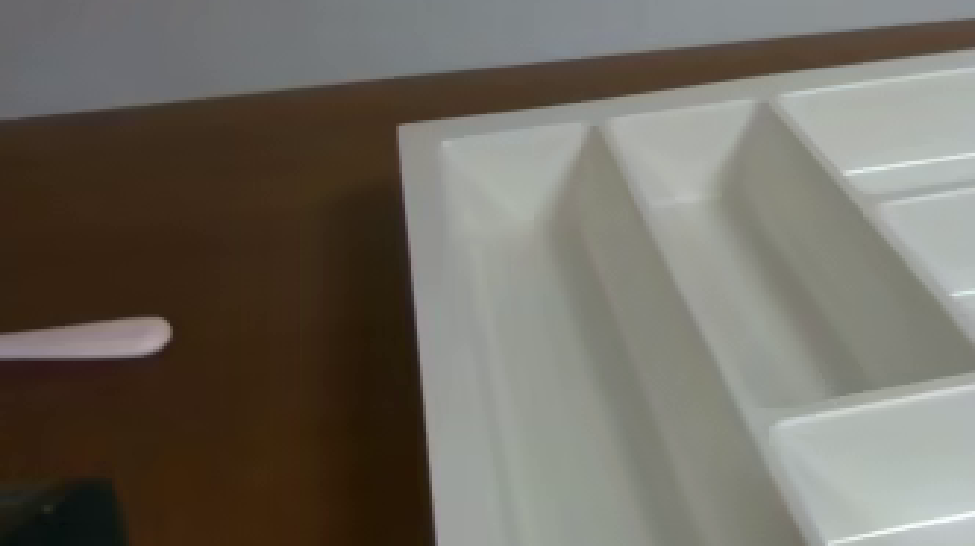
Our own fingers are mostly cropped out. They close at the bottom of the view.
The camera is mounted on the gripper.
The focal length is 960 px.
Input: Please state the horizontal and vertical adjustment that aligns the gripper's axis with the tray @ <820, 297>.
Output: 3.7 in to the right, 5.4 in down
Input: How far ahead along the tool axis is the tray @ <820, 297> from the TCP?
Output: approximately 10.0 in
